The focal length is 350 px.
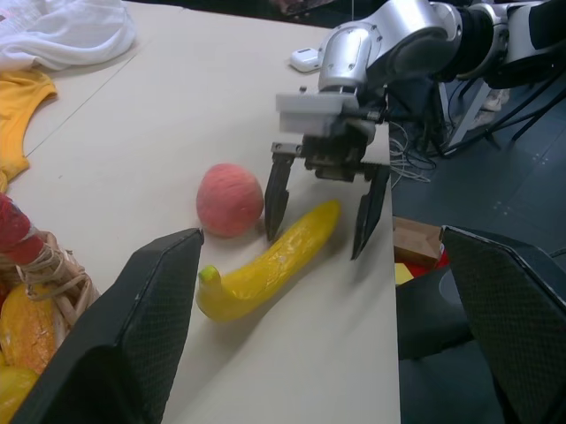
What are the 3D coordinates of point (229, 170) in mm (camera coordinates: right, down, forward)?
(-45, -37, 300)

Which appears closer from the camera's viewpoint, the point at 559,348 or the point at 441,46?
the point at 559,348

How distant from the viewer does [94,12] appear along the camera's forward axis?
19.89 inches

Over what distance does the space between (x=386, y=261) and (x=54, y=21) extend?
554 mm

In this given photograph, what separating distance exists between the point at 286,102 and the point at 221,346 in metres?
0.185

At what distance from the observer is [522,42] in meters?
0.286

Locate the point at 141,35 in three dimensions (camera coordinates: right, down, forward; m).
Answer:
(-0.249, -0.314, 0.609)

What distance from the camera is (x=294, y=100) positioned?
254mm

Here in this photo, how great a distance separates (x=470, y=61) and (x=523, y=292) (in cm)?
30.2

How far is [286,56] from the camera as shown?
58.0cm

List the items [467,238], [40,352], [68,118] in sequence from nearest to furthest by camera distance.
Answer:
[467,238], [40,352], [68,118]

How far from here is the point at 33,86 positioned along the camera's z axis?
461mm

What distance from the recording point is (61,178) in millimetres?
369

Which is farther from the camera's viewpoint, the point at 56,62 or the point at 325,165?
the point at 56,62

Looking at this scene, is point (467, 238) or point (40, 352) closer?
point (467, 238)

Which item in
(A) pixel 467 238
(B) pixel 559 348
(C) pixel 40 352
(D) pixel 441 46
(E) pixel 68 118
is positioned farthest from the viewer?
(E) pixel 68 118

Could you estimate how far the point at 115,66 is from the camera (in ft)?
1.758

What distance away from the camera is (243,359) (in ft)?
0.816

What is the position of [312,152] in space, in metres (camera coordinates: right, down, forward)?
(0.025, -0.051, 0.292)

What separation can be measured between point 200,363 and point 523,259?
0.225 m

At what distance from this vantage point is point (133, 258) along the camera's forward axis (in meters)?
0.076

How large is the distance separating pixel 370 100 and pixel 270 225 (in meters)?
0.137

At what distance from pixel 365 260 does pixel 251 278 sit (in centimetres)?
11.8
